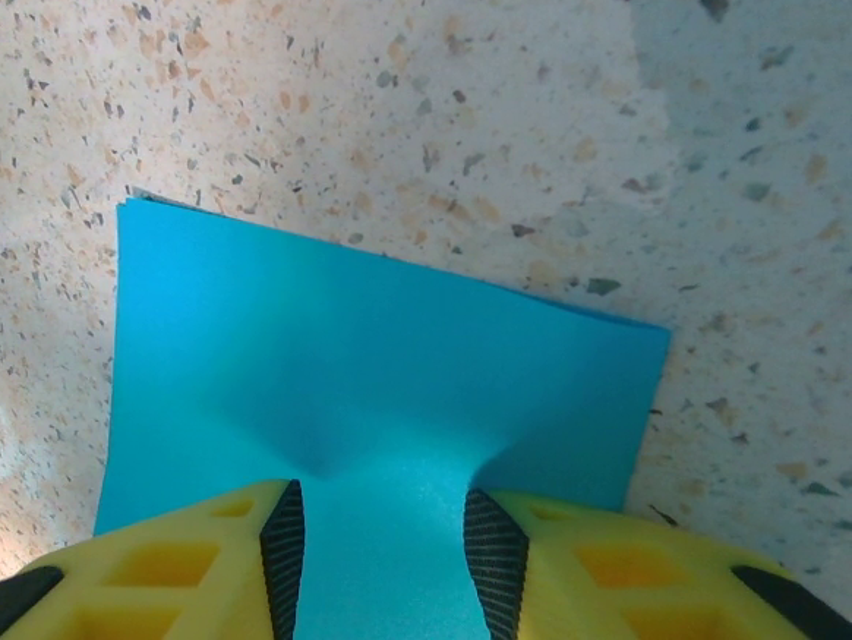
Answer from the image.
offset from gripper axis to the blue paper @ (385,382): left: 0 centimetres / up: 2 centimetres
